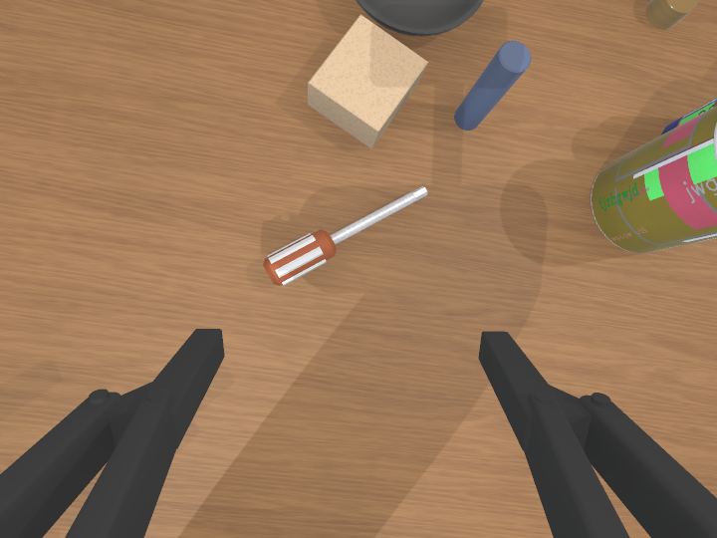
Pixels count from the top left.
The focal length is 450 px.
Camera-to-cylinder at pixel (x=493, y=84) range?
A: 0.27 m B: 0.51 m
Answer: A
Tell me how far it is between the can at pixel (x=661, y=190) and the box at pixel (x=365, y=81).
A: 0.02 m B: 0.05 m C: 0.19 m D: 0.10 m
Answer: C
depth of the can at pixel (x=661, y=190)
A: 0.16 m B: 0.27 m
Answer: B
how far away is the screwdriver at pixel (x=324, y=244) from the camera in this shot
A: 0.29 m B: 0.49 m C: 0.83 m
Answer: A
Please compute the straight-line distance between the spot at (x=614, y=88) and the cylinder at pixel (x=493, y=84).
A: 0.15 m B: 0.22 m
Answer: A
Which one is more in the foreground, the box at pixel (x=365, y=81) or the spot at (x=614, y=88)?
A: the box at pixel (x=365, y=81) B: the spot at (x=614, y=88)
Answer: A
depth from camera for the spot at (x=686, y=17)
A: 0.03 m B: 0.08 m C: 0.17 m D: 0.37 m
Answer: D
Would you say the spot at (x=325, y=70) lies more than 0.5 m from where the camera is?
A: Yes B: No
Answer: B
